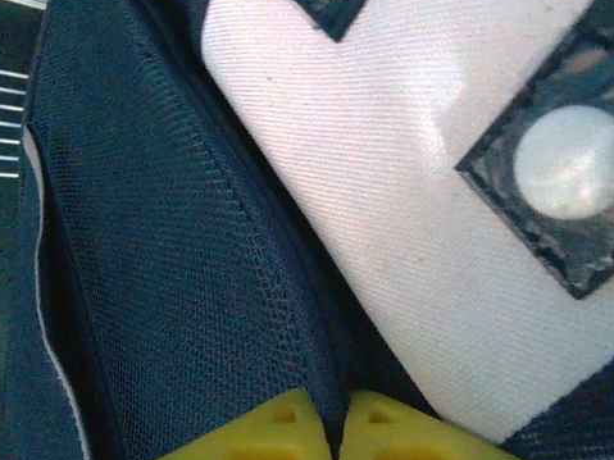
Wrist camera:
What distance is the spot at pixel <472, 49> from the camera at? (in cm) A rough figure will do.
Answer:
7 centimeters.
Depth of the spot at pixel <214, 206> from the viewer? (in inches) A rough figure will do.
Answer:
4 inches.
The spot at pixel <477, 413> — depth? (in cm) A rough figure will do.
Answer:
7 centimeters.
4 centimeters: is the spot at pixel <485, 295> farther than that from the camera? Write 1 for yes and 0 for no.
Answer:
1
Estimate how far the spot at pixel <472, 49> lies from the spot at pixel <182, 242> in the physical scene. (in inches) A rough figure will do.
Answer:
3 inches.
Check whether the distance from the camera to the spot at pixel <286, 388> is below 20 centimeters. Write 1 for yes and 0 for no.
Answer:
1
